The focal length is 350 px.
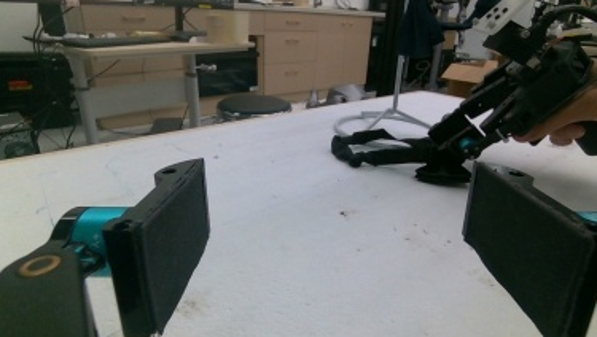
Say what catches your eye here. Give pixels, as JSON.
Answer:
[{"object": "bow tie", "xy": [387, 153]}]

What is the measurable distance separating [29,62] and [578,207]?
2.673 m

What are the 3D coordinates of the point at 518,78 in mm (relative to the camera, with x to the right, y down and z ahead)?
(191, -78, 295)

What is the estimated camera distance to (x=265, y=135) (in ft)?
1.353

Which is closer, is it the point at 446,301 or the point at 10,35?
the point at 446,301

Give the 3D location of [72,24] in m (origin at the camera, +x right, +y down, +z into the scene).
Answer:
(-1.404, -0.896, 2.135)

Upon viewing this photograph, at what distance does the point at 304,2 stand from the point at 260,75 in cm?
88.0

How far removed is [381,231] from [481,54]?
13.402 feet

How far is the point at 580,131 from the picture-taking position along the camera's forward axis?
291mm

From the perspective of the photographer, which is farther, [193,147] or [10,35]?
[10,35]

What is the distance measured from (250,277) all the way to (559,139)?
0.981 feet

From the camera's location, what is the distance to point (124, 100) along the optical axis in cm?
176.8

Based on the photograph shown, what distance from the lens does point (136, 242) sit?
0.213 ft

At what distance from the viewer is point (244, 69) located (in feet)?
9.386

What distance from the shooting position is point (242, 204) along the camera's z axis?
265 mm

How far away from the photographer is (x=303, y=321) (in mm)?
166

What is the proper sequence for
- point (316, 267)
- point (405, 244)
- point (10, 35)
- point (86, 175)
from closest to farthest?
point (316, 267) → point (405, 244) → point (86, 175) → point (10, 35)

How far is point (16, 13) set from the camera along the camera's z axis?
7.439 ft
